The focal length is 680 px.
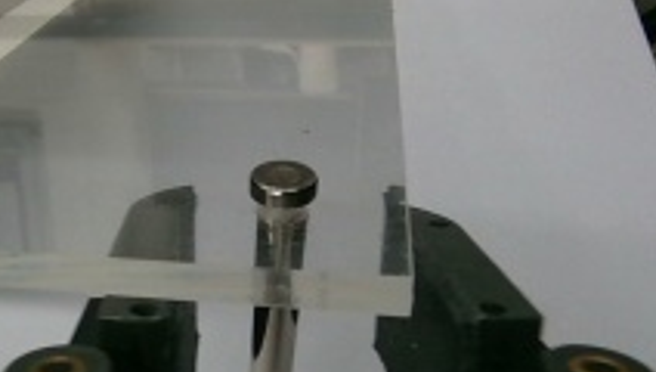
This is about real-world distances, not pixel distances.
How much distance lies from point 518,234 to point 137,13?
111 mm

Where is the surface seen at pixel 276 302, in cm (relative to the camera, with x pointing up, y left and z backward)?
(-1.2, 0.5, -6.7)

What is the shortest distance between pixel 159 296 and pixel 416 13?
0.191 meters

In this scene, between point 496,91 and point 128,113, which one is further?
point 496,91

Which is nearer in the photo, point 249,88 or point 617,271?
point 249,88

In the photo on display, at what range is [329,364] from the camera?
0.458 ft

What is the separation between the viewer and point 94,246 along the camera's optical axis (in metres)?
0.075

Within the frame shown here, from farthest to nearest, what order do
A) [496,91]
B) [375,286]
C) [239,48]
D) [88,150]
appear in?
[496,91] → [239,48] → [88,150] → [375,286]

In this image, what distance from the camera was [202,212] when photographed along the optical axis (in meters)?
0.081

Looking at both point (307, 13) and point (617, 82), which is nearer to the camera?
point (307, 13)

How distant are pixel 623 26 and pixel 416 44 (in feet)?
0.226

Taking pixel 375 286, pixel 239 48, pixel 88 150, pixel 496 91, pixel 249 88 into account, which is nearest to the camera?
pixel 375 286

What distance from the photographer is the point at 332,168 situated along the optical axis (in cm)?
9.1

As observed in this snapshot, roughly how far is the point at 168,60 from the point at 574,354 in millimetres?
101

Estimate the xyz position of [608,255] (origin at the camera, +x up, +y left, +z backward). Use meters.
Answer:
(-0.016, -0.064, -0.165)

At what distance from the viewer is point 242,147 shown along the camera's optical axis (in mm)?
96

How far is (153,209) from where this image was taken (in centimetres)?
8.1

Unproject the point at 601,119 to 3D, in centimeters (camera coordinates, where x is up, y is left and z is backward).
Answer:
(1.8, -7.6, -20.2)

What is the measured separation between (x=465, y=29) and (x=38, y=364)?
7.79 inches

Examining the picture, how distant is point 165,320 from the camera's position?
67 mm

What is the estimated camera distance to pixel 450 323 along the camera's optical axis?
7.4cm

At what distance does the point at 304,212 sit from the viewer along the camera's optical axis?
80 millimetres

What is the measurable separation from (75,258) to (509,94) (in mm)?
163
